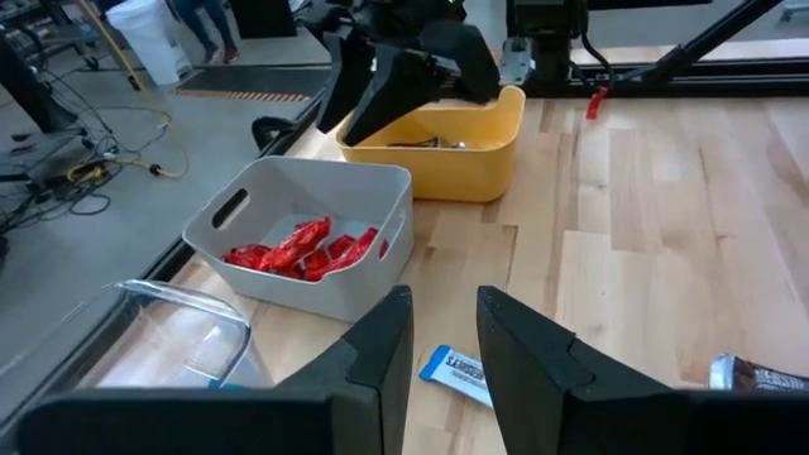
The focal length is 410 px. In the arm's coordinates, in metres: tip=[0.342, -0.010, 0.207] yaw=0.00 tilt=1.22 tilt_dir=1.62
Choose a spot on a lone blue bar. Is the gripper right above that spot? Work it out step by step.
Lone blue bar: at (458, 373)
Going straight down, the gripper lands: below the image
Error right in the image: about 0.001 m
Error up in the image: about 0.094 m
Image right, in the arm's axes = (cos(yaw), sin(yaw)) = (cos(0.00), sin(0.00)) = (1.000, 0.000)
Image up, in the arm's axes = (-sin(yaw), cos(yaw)) = (0.000, 1.000)
Move = error right * image right + error up * image up = 0.001 * (1.000, 0.000) + 0.094 * (0.000, 1.000) = (0.001, 0.094) m
Target = tip + move = (0.342, -0.010) + (0.001, 0.094) = (0.343, 0.084) m
Length of the move = sqrt(0.001^2 + 0.094^2) = 0.094 m
Lined up (within 0.02 m)? 0.094 >= 0.02, so no
